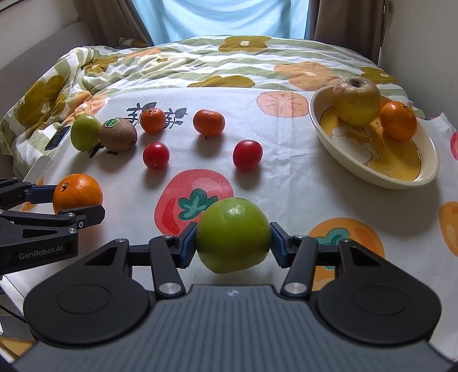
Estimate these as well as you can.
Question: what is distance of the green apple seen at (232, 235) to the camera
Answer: Along the camera's viewing axis, the green apple seen at (232, 235) is 11.1 centimeters out.

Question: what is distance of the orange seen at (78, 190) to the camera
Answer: Along the camera's viewing axis, the orange seen at (78, 190) is 15.8 centimeters out.

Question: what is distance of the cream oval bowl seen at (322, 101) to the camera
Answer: Along the camera's viewing axis, the cream oval bowl seen at (322, 101) is 26.8 centimeters out.

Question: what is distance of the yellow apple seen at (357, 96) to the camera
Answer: Along the camera's viewing axis, the yellow apple seen at (357, 96) is 21.8 centimeters out.

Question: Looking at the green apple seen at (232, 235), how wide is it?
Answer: The true width of the green apple seen at (232, 235) is 4.4 centimeters.

